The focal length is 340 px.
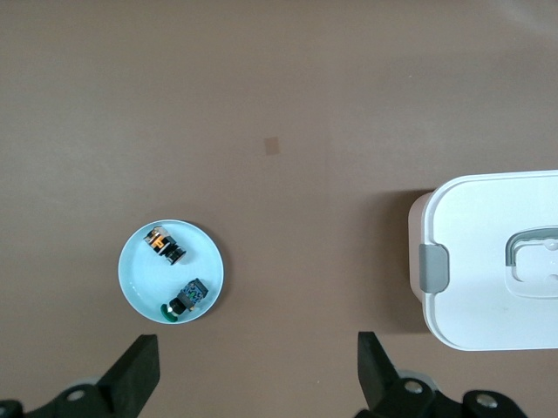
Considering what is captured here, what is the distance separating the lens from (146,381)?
137 mm

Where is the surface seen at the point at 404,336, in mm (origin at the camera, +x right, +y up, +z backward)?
(221, -224, -607)

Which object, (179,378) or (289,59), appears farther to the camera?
(179,378)

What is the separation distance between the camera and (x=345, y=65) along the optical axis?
0.582 m

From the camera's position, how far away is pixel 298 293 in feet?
1.992

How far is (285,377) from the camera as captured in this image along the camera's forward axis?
617 millimetres

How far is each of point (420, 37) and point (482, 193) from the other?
1.018 feet

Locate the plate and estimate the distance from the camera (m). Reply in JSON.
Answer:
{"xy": [139, 279], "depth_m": 0.611}

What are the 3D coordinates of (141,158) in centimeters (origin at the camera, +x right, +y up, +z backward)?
(-24.9, 9.7, -59.9)

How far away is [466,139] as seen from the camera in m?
0.584

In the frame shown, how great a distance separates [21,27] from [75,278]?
45.3cm

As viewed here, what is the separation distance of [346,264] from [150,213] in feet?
1.189

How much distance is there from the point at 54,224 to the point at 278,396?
20.40 inches

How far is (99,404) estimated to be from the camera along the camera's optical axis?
99 millimetres

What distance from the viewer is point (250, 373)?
2.029 ft

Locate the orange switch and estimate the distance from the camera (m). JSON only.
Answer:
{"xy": [164, 245], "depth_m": 0.570}

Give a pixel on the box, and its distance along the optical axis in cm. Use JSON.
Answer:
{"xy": [492, 260], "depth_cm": 44.2}

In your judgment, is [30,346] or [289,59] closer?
[289,59]

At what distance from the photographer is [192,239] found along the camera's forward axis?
1.972ft
